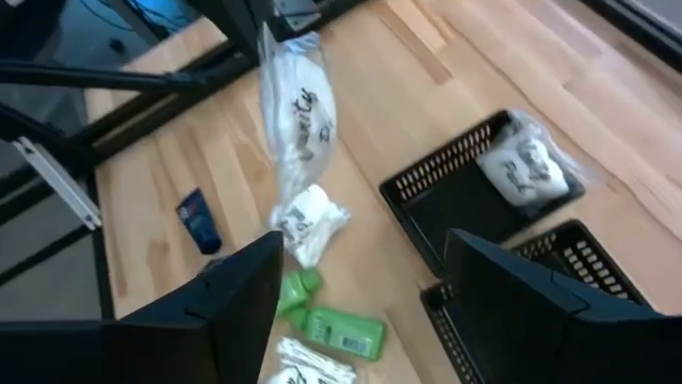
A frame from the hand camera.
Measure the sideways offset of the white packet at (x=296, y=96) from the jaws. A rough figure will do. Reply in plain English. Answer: Roughly 3 cm to the left for the white packet at (x=296, y=96).
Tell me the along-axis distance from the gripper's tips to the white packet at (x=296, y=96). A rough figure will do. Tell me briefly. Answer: About 9 cm, forward only.
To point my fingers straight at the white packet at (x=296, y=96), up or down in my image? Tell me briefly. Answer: Up, in the camera frame.
